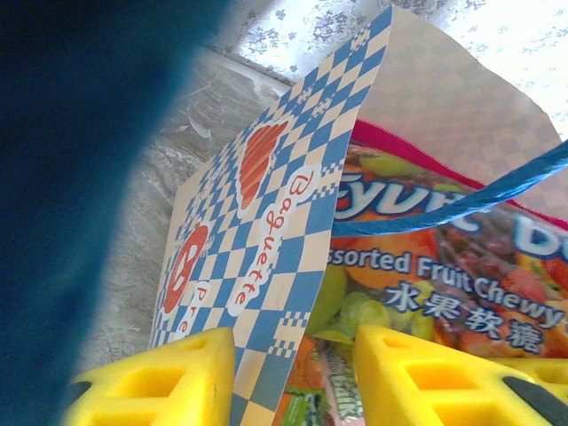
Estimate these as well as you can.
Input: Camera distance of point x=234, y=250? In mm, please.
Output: 154 millimeters
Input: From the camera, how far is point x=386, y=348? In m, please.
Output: 0.074 meters
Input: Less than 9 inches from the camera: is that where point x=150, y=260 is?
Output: No
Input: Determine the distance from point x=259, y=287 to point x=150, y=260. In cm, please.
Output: 24.5 centimeters
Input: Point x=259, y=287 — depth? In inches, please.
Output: 4.8 inches
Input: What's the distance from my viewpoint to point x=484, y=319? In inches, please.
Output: 5.4 inches
